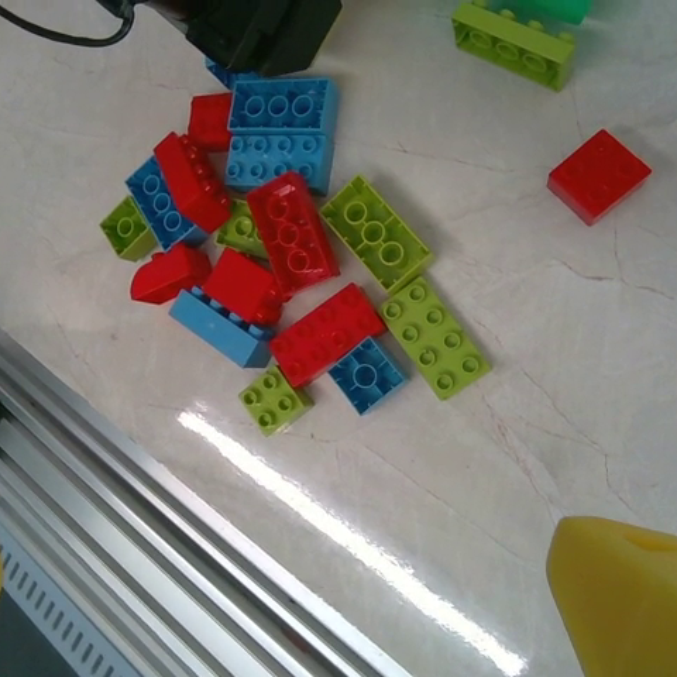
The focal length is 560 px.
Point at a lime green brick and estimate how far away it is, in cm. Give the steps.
Pixel: (418, 318)
Edges: (398, 292), (466, 384)
Size in pixels = √((466 - 398)² + (384 - 292)²) = 114 px
Actual size ≈ 6.2 cm
Distance = focal length · actual size / size in pixels = 560 · 6.2 / 114 = 30.5 cm
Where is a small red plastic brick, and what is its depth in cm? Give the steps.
Pixel: (602, 172)
Edges: (574, 153), (621, 200)
Size in pixels = √((621 - 574)² + (200 - 153)²) = 66 px
Actual size ≈ 3.2 cm
Distance = focal length · actual size / size in pixels = 560 · 3.2 / 66 = 27.2 cm
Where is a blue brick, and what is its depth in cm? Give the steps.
Pixel: (368, 374)
Edges: (344, 394), (390, 357)
Size in pixels = √((390 - 344)² + (394 - 357)²) = 59 px
Actual size ≈ 3.3 cm
Distance = focal length · actual size / size in pixels = 560 · 3.3 / 59 = 31.3 cm
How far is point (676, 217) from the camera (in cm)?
26.8
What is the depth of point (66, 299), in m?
0.427
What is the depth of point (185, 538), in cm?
37.9
